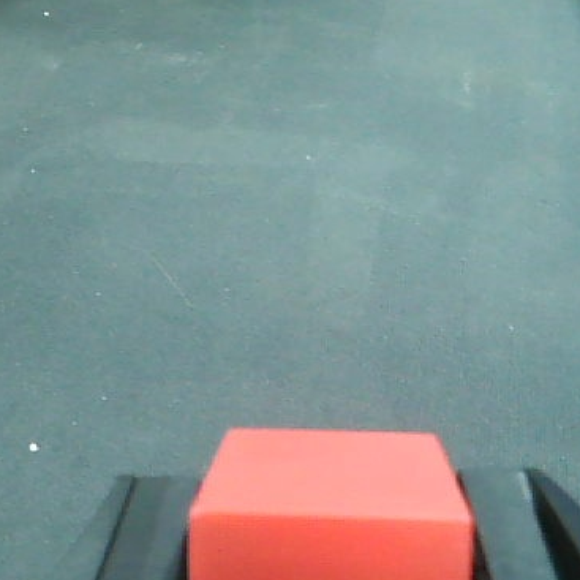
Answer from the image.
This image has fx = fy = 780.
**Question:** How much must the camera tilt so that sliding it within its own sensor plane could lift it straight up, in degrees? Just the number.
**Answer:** 39

